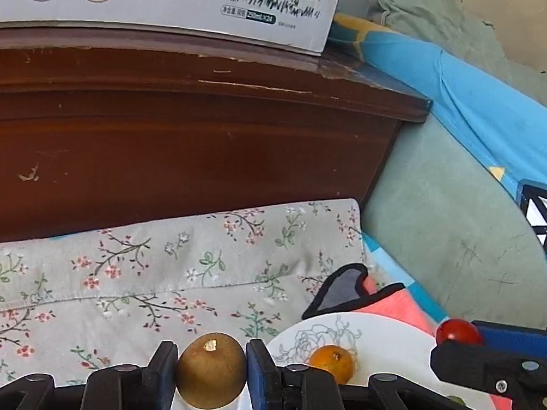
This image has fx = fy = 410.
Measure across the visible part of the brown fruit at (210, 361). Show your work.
Actual size ≈ 2.7 cm
Endpoints: (210, 333), (210, 409)
Size in the image = 409 − 333 = 76 px
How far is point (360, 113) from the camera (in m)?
0.37
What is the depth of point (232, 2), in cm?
29.0
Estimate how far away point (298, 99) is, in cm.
30.6
